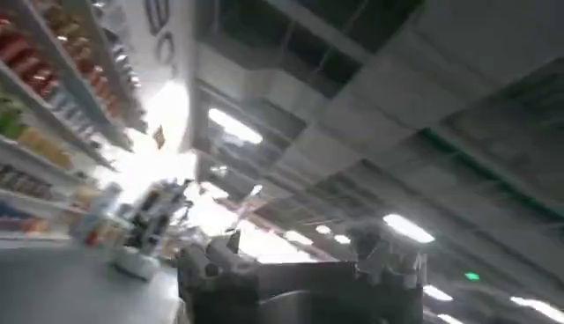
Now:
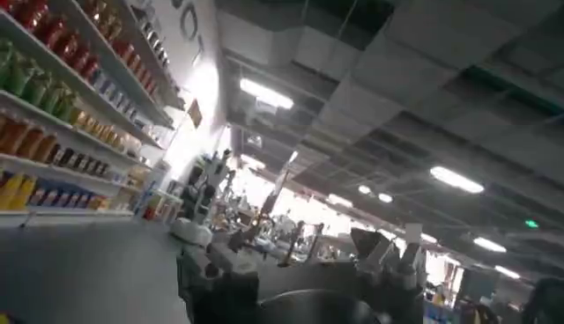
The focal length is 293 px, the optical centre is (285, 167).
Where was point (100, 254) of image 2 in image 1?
[19, 289]
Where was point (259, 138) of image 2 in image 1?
[223, 168]
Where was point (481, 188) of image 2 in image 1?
[430, 238]
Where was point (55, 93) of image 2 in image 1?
[2, 108]
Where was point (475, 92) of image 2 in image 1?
[428, 150]
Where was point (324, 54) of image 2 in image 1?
[295, 97]
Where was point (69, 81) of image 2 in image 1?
[19, 95]
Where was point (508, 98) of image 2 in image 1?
[455, 159]
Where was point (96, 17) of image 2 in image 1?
[63, 36]
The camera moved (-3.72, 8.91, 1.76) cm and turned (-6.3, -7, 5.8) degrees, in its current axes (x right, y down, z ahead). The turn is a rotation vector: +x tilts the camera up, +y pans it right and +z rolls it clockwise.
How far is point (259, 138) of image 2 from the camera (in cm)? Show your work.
Same point in image 1: (223, 168)
Lens distortion: small
With the camera's turn undone = (223, 168) rotated by (6.3, 7, -5.8) degrees = (258, 140)
Shift in y = 140 - 138 = 2 px, too small to triangulate
Depth ≈ 1156.8 cm
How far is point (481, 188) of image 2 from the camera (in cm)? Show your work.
Same point in image 1: (430, 238)
Lens distortion: small
With the camera's turn undone = (430, 238) rotated by (6.3, 7, -5.8) degrees = (480, 191)
Shift in y = 191 - 188 = 3 px, too small to triangulate
Depth ≈ 703.5 cm
